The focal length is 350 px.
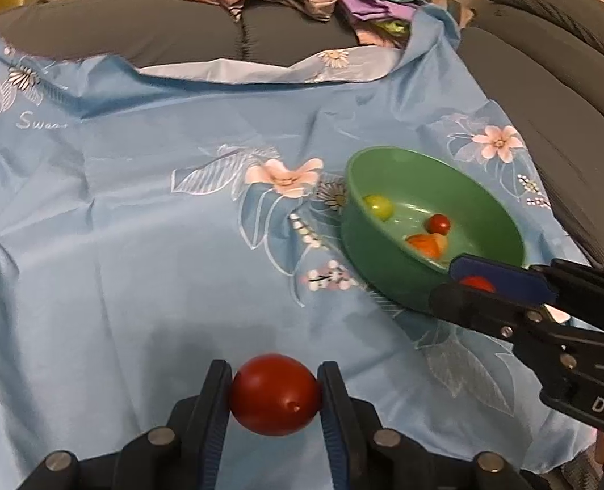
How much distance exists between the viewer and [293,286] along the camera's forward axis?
297 mm

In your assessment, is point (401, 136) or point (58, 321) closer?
point (58, 321)

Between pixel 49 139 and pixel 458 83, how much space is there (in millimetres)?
831

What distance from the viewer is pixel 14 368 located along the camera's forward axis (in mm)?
172

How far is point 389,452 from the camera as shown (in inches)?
2.68

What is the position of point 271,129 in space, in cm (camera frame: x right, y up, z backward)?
(-4.3, 17.5, -50.1)

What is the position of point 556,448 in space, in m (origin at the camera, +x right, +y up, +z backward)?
(0.273, -0.200, -0.244)

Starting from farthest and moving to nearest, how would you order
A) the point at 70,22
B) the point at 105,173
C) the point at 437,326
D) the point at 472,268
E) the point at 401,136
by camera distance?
the point at 401,136
the point at 70,22
the point at 105,173
the point at 437,326
the point at 472,268

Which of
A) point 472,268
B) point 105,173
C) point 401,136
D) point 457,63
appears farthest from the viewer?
point 457,63

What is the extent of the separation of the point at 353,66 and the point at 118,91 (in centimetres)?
44.3

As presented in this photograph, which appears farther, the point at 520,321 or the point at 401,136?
the point at 401,136

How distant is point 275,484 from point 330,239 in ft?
0.800

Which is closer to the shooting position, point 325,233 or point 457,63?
point 325,233

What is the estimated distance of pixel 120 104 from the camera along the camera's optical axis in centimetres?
47.6

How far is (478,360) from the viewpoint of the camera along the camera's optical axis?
0.284 metres

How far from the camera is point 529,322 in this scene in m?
0.109

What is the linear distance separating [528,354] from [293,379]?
3.46 inches

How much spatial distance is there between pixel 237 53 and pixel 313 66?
0.475ft

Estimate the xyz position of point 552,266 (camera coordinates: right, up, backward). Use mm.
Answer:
(143, -8, -162)

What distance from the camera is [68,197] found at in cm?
27.7

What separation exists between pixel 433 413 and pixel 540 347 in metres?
0.157

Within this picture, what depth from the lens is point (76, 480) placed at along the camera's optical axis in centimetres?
5.2

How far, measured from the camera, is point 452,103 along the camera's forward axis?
0.723 meters
